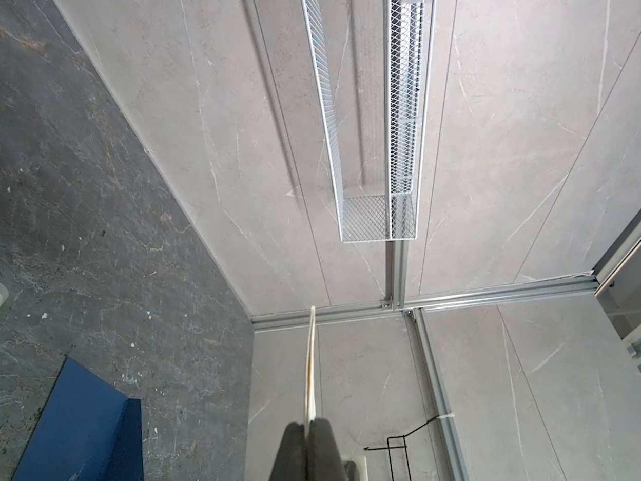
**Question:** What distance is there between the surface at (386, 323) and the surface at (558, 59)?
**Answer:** The real-world distance between the surface at (386, 323) and the surface at (558, 59) is approximately 68.8 cm.

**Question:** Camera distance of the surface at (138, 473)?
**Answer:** From the look of it, the surface at (138, 473) is 36.7 cm from the camera.

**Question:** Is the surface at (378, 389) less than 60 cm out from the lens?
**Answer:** no

